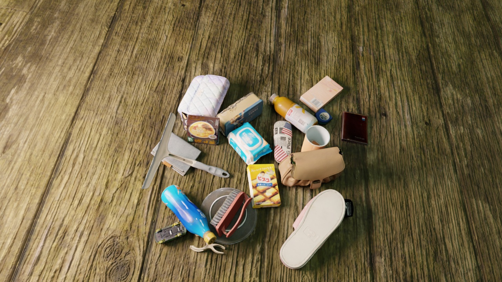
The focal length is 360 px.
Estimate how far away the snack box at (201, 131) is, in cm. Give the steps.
Endpoints: (183, 124), (219, 124)
Real span ≈ 11.8 cm
Apparent span = 219 - 183 = 36 px
Depth = focal length × real span / apparent span = 360 × 11.8 / 36 = 118.0 cm
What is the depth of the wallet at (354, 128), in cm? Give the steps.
Endpoints: (354, 113), (354, 142)
Real span ≈ 10.7 cm
Apparent span = 142 - 113 = 29 px
Depth = focal length × real span / apparent span = 360 × 10.7 / 29 = 132.8 cm
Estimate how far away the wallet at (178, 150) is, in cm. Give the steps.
Endpoints: (155, 145), (189, 168)
Real span ≈ 13.2 cm
Apparent span = √((189 - 155)² + (168 - 145)²) = 41 px
Depth = focal length × real span / apparent span = 360 × 13.2 / 41 = 115.9 cm
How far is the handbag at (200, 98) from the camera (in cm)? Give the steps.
Endpoints: (181, 116), (228, 80)
Real span ≈ 20.8 cm
Apparent span = √((228 - 181)² + (116 - 80)²) = 59 px
Depth = focal length × real span / apparent span = 360 × 20.8 / 59 = 126.9 cm
